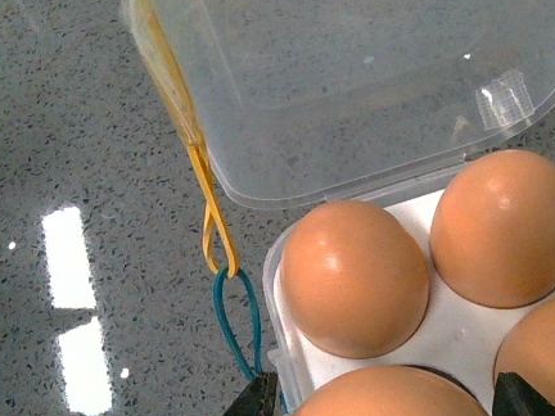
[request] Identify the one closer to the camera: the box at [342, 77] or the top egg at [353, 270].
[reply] The top egg.
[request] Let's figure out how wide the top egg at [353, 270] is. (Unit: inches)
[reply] Approx. 1.6 in.
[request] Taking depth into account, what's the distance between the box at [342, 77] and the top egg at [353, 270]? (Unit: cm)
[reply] Approx. 15.5 cm.
